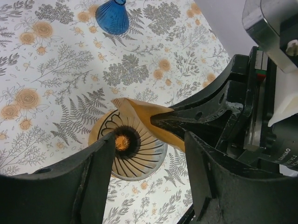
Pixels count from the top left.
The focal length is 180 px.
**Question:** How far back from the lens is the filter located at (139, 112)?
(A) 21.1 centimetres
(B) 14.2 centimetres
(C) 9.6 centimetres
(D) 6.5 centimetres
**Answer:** A

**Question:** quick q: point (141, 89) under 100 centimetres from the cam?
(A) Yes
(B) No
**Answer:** A

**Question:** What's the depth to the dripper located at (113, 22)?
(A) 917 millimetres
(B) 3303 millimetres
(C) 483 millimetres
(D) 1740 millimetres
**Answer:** C

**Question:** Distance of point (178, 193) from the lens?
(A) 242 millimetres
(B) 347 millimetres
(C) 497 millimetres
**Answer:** C

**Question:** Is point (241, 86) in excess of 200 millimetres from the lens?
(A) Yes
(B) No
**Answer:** B

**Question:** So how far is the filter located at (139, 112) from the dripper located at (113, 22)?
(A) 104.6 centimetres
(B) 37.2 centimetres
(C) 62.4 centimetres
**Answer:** B

